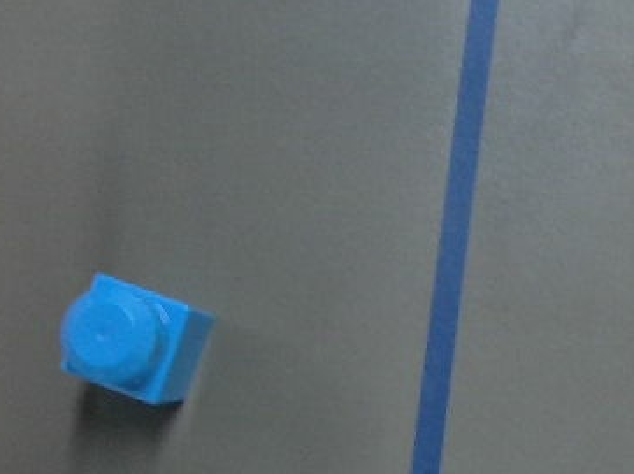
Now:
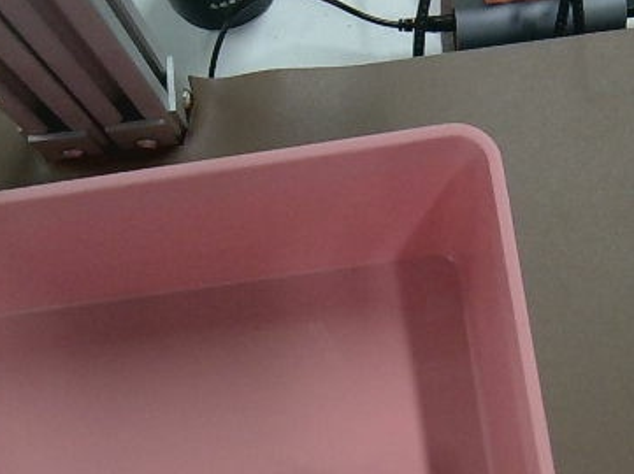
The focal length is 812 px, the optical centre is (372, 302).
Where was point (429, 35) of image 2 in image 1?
out of view
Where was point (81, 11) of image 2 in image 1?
out of view
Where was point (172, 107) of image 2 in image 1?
out of view
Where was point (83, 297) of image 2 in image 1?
out of view
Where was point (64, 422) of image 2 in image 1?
out of view
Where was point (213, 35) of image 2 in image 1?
out of view
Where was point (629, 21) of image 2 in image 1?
out of view
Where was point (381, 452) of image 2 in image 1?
out of view
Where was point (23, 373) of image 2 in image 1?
out of view
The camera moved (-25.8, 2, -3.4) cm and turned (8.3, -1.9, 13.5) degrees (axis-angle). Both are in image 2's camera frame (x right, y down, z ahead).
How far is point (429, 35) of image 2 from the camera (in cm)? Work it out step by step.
Same point in image 1: out of view, so can't triangulate
Depth ≈ 48.8 cm
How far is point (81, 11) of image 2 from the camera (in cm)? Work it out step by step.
Same point in image 1: out of view, so can't triangulate
Depth ≈ 26.8 cm
